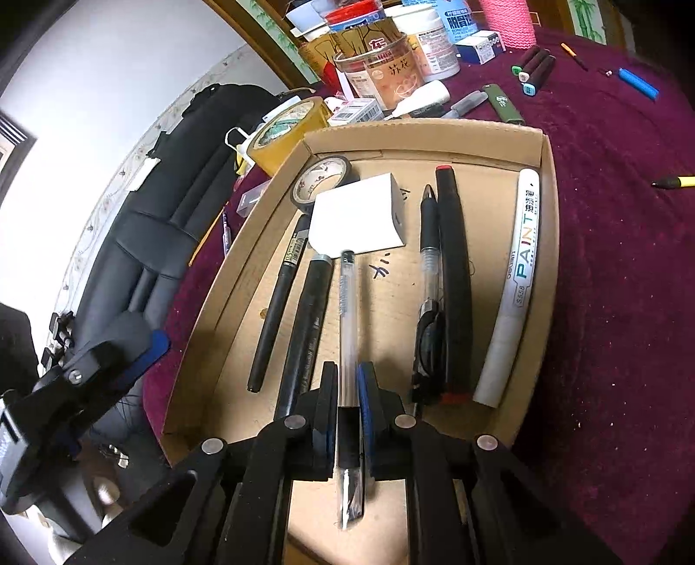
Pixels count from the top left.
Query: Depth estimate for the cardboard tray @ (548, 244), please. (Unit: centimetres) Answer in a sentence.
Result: Its depth is about 9.6 cm.
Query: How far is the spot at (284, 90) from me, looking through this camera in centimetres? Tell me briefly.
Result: 122.7 cm from the camera.
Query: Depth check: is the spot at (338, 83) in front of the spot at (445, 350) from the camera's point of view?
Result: No
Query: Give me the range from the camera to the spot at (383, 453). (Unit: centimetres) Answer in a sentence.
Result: The depth is 6.7 cm.
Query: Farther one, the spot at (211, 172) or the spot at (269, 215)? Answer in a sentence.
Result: That's the spot at (211, 172).
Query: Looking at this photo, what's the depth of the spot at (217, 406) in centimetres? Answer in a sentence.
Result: It's about 19.5 cm away.
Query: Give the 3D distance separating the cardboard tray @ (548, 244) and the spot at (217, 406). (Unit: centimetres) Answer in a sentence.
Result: My estimate is 25.4 cm.
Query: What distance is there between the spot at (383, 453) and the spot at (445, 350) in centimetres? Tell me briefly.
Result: Roughly 6.4 cm.
